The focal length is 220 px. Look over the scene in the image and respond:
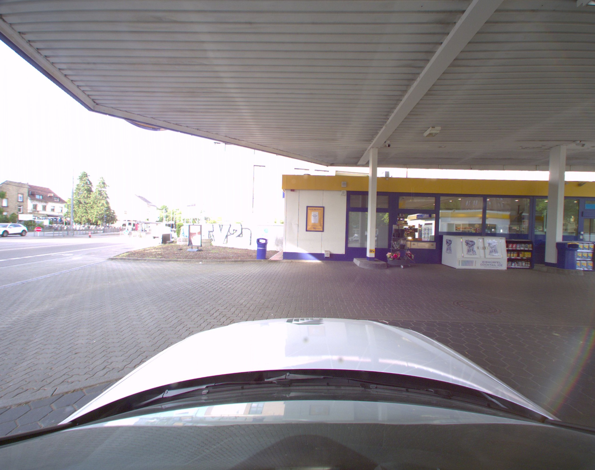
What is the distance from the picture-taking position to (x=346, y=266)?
8307 millimetres

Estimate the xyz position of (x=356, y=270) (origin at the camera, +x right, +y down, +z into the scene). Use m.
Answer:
(1.90, 1.25, 7.70)

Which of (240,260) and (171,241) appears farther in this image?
(171,241)

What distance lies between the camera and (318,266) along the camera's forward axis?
27.2ft

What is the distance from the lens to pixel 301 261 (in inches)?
360

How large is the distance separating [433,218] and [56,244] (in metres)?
27.8

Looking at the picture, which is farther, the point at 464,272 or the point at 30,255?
the point at 30,255

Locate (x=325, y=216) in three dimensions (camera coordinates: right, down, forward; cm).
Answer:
(100, -73, 934)

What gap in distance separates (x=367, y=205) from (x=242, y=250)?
9.26 meters

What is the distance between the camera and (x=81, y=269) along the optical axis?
8786mm

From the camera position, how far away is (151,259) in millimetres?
10250

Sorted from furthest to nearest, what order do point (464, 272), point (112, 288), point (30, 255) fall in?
point (30, 255)
point (464, 272)
point (112, 288)

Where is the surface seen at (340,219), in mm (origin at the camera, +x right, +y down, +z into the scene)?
(1616, -596, 9320)

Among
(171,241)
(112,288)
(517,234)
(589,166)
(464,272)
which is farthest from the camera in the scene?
(171,241)

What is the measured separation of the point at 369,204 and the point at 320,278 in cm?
378

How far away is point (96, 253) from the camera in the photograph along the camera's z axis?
47.2ft

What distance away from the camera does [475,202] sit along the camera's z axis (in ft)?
37.4

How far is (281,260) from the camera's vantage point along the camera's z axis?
30.5 ft

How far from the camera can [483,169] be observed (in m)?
10.6

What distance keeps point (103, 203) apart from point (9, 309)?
77.8 m

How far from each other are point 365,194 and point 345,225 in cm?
150

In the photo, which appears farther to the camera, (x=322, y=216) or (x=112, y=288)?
(x=322, y=216)

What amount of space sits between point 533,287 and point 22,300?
12673mm
